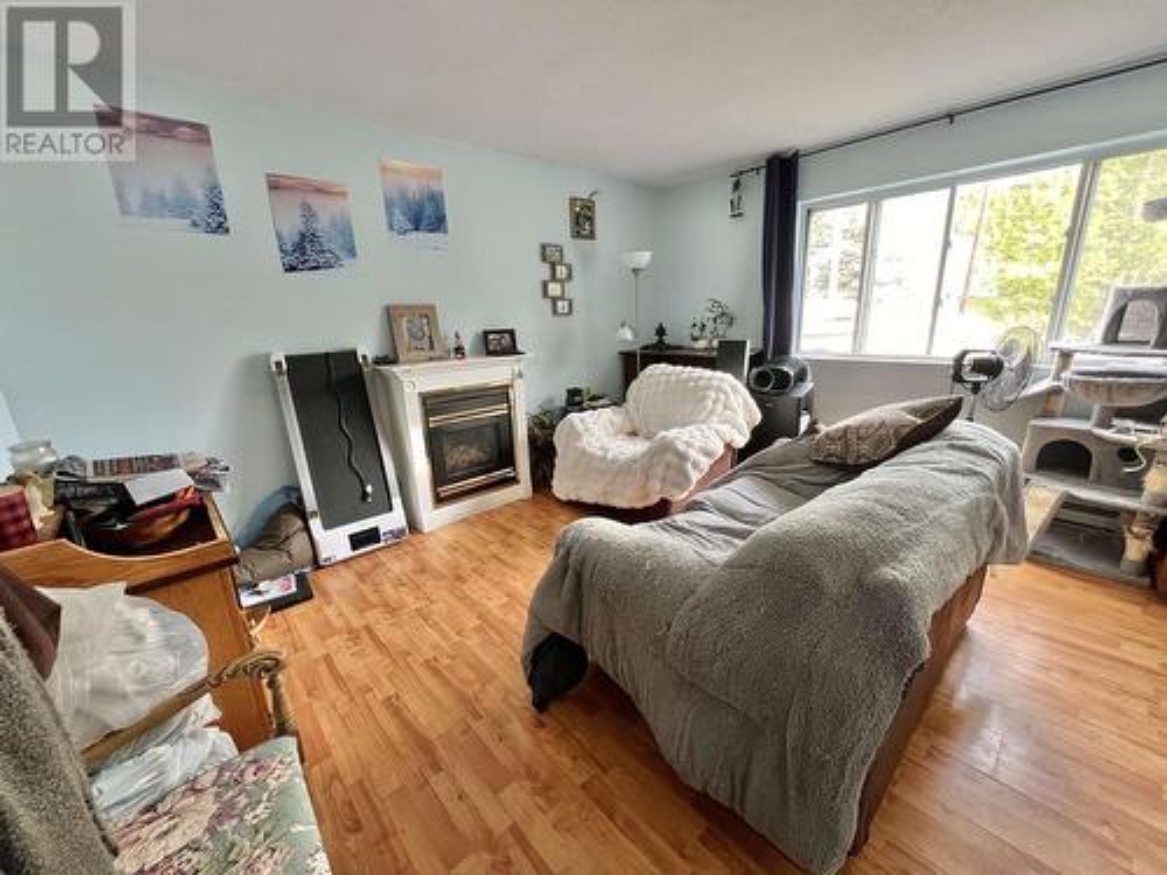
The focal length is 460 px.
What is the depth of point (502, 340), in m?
3.328
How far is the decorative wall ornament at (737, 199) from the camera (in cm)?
372.4
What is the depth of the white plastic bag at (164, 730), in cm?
98.7
